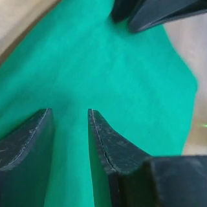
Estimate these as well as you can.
From the wrist camera, does the green cloth seen at (129, 76) show up left or right of the gripper?
right
How much more must the gripper move forward for its fingers to be level with the green cloth seen at (129, 76) (cm)? Leave out the unit.
6.2
